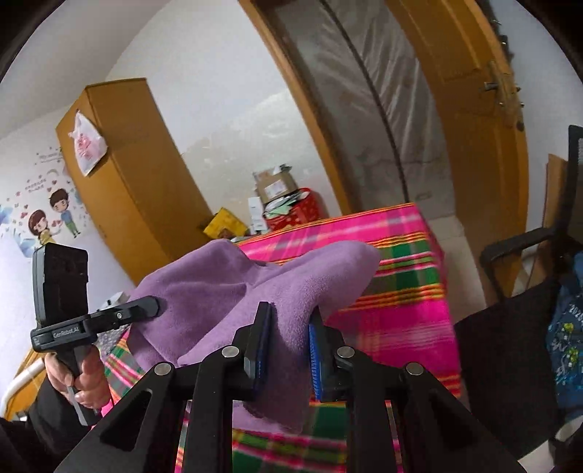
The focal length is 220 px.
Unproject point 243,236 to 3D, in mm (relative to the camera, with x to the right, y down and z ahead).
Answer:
(-354, -97, 1630)

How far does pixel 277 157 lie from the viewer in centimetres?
131.1

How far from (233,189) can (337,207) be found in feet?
2.426

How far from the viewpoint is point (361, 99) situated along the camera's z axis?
1180 millimetres

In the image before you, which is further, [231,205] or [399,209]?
[231,205]

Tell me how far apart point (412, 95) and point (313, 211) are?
106.2cm

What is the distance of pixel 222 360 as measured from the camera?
7.1cm

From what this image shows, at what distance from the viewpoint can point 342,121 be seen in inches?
51.41

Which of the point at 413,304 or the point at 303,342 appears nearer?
the point at 303,342

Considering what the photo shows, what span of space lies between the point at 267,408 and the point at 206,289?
11.5 centimetres

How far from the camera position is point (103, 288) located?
138.6 centimetres

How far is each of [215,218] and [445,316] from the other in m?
1.526

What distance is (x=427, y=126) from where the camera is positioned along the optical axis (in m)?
1.137

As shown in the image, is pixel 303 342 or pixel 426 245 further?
pixel 426 245

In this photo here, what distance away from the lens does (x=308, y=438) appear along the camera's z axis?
0.166 m

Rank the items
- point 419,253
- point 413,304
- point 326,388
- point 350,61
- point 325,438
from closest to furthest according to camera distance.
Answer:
point 326,388, point 325,438, point 413,304, point 419,253, point 350,61

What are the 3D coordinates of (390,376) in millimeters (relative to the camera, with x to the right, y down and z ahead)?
(36, 46, 67)

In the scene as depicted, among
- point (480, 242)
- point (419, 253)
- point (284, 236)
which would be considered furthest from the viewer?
point (480, 242)

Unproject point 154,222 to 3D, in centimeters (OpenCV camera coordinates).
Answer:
(-84.9, -17.0, 120.3)

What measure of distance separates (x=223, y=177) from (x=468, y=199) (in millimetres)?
1610

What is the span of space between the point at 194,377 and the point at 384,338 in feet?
0.742

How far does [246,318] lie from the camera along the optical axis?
0.431ft

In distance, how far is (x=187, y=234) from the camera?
1.434m
